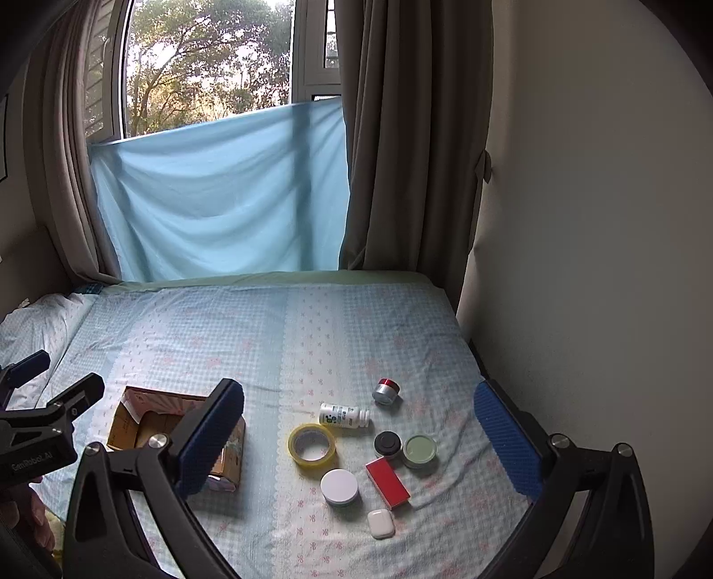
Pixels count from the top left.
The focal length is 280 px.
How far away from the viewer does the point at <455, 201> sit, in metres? About 0.884 metres.
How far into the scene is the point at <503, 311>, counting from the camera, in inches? Approximately 30.9 inches.
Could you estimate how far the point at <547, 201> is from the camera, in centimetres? About 54.1 centimetres.
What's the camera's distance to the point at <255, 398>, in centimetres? I'd say 60.8 centimetres.
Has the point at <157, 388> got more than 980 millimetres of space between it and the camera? No.
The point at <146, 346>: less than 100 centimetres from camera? Yes.
